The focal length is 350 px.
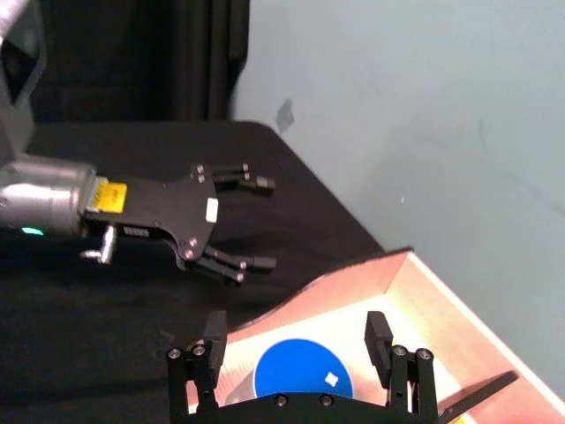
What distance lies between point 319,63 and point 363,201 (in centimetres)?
25.2

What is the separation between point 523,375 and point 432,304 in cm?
7.1

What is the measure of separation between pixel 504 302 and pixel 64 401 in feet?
1.388

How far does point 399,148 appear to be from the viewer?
18.28 inches

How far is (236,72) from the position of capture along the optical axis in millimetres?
915

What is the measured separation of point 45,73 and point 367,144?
0.630m

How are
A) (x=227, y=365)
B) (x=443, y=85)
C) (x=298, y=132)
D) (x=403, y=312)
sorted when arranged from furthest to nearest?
1. (x=298, y=132)
2. (x=443, y=85)
3. (x=403, y=312)
4. (x=227, y=365)

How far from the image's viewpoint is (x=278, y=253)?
1.498 feet

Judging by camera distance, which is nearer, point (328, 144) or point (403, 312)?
point (403, 312)

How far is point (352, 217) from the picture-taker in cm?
55.8

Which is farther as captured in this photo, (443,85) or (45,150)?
(45,150)

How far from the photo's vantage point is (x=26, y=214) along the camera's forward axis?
0.241m

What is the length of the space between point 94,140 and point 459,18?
1.834ft

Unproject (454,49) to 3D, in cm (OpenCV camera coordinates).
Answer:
(18.9, -17.8, 37.5)

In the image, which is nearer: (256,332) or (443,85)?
(256,332)

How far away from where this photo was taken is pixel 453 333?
255mm

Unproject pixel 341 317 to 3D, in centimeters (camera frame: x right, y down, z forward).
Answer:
(5.1, 8.7, 28.7)

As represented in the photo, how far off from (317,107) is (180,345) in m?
0.454

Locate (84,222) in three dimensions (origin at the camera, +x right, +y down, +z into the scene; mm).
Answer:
(-145, 7, 255)

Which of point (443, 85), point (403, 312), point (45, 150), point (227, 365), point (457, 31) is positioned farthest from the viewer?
point (45, 150)

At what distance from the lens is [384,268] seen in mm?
285

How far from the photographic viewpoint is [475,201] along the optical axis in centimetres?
37.8

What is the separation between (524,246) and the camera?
0.339 m
